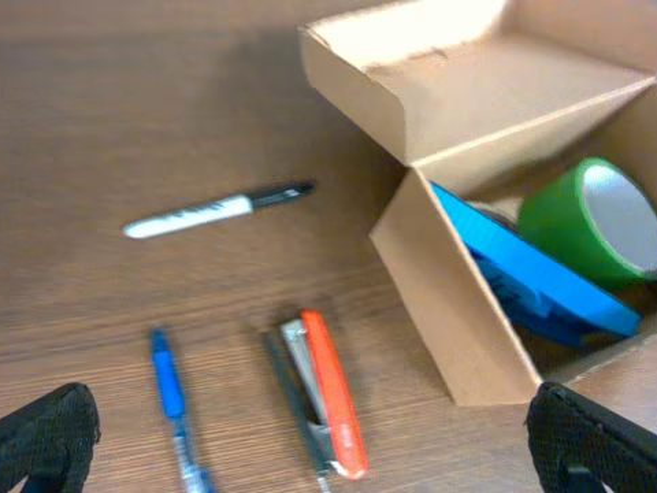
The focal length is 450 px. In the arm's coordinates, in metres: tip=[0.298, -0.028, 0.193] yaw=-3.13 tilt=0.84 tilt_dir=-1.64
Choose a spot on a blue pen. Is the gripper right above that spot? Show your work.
Blue pen: pixel (174, 397)
Going straight down, the gripper lands at: (285, 418)
Error right in the picture ~ -0.070 m
Error up in the picture ~ 0.011 m
Picture right, in the arm's axes = (cos(yaw), sin(yaw)) = (cos(-3.13), sin(-3.13)) = (-1.000, -0.012)
Picture up, in the arm's axes = (-sin(yaw), cos(yaw)) = (0.012, -1.000)
Move = error right * picture right + error up * picture up = -0.070 * (-1.000, -0.012) + 0.011 * (0.012, -1.000) = (0.070, -0.010) m
Goal = tip + move = (0.298, -0.028) + (0.070, -0.010) = (0.368, -0.038) m
Length of the move = sqrt(0.070**2 + (-0.010)**2) = 0.071 m
Lined up (within 0.02 m)? 0.071 >= 0.02, so no
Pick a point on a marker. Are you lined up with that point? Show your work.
Marker: pixel (236, 206)
Going straight down, the gripper lands at: (285, 418)
Error right in the picture ~ -0.041 m
Error up in the picture ~ 0.143 m
Picture right, in the arm's axes = (cos(yaw), sin(yaw)) = (cos(-3.13), sin(-3.13)) = (-1.000, -0.012)
Picture up, in the arm's axes = (-sin(yaw), cos(yaw)) = (0.012, -1.000)
Move = error right * picture right + error up * picture up = -0.041 * (-1.000, -0.012) + 0.143 * (0.012, -1.000) = (0.043, -0.143) m
Goal = tip + move = (0.298, -0.028) + (0.043, -0.143) = (0.341, -0.171) m
Length of the move = sqrt(0.043**2 + (-0.143)**2) = 0.149 m
Lined up (within 0.02 m)? 0.149 >= 0.02, so no
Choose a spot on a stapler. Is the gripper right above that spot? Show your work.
Stapler: pixel (299, 344)
Going straight down, the gripper lands at: (285, 418)
Error right in the picture ~ 0.007 m
Error up in the picture ~ 0.045 m
Picture right, in the arm's axes = (cos(yaw), sin(yaw)) = (cos(-3.13), sin(-3.13)) = (-1.000, -0.012)
Picture up, in the arm's axes = (-sin(yaw), cos(yaw)) = (0.012, -1.000)
Move = error right * picture right + error up * picture up = 0.007 * (-1.000, -0.012) + 0.045 * (0.012, -1.000) = (-0.006, -0.045) m
Goal = tip + move = (0.298, -0.028) + (-0.006, -0.045) = (0.292, -0.073) m
Length of the move = sqrt((-0.006)**2 + (-0.045)**2) = 0.045 m
Lined up (within 0.02 m)? 0.045 >= 0.02, so no
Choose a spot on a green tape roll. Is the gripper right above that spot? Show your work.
Green tape roll: pixel (587, 219)
Going straight down, the gripper lands at: (285, 418)
Error right in the picture ~ 0.182 m
Error up in the picture ~ 0.116 m
Picture right, in the arm's axes = (cos(yaw), sin(yaw)) = (cos(-3.13), sin(-3.13)) = (-1.000, -0.012)
Picture up, in the arm's axes = (-sin(yaw), cos(yaw)) = (0.012, -1.000)
Move = error right * picture right + error up * picture up = 0.182 * (-1.000, -0.012) + 0.116 * (0.012, -1.000) = (-0.181, -0.118) m
Goal = tip + move = (0.298, -0.028) + (-0.181, -0.118) = (0.117, -0.146) m
Length of the move = sqrt((-0.181)**2 + (-0.118)**2) = 0.216 m
Lined up (within 0.02 m)? 0.216 >= 0.02, so no
